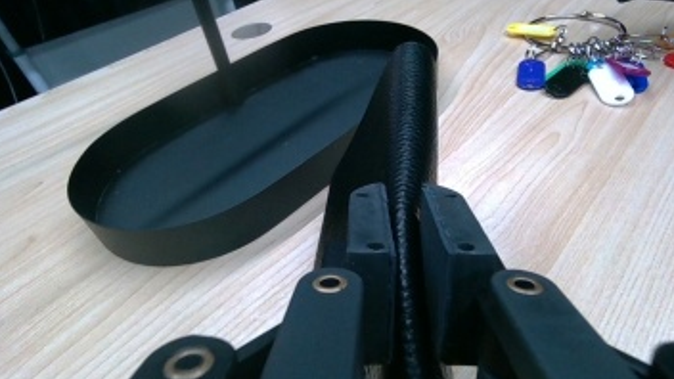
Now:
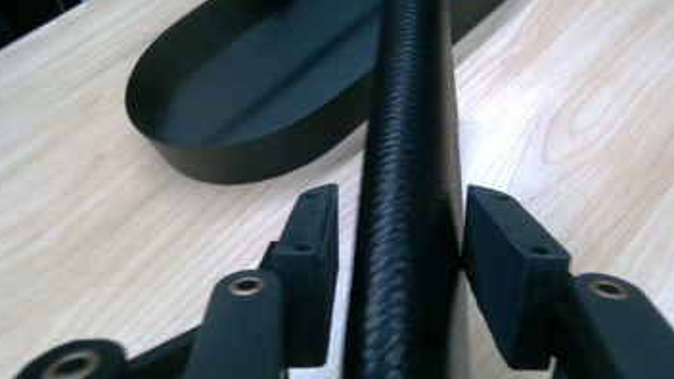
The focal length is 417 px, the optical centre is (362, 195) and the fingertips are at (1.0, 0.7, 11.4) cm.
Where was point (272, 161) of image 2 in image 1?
[208, 244]
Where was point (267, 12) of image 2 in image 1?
[215, 112]
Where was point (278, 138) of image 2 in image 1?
[214, 222]
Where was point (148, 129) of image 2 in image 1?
[88, 212]
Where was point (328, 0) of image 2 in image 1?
[273, 104]
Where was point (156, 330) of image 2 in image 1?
out of view
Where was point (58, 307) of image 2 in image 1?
out of view
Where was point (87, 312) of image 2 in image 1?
out of view
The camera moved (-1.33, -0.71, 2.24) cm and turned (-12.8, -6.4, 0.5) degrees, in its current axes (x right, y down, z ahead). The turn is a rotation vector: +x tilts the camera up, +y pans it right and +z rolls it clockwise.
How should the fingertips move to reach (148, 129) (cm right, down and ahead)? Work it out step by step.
In image 1: (88, 212)
Lens distortion: small
Corrected for the turn = (88, 212) rotated by (12.8, 6.4, -0.5) degrees = (147, 122)
Parallax in y = 122 − 129 = -7 px, too small to triangulate
Estimated depth ≈ 25.1 cm
Right of the camera = (x − centre x) × depth ÷ focal length = (148 − 362) × 25.1 ÷ 417 = -12.9 cm
Down from the camera = (y − centre y) × depth ÷ focal length = (129 − 195) × 25.1 ÷ 417 = -4.0 cm
Offset = (right, down, depth) − fingertips = (-12.9, -4.0, 25.1) − (1.0, 0.7, 11.4) = (-13.9, -4.7, 13.7) cm
Would closing now pinch that exact spot? no
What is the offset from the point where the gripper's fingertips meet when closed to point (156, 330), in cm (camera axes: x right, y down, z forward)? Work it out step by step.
In image 1: out of view, so can't triangulate
Estimated depth ≈ 18.7 cm
Right of the camera = (x − centre x) × depth ÷ focal length = (156 − 362) × 18.7 ÷ 417 = -9.2 cm
Down from the camera = (y − centre y) × depth ÷ focal length = (330 − 195) × 18.7 ÷ 417 = 6.1 cm
Offset = (right, down, depth) − fingertips = (-9.2, 6.1, 18.7) − (1.0, 0.7, 11.4) = (-10.2, 5.4, 7.3) cm
Would closing now pinch that exact spot? no
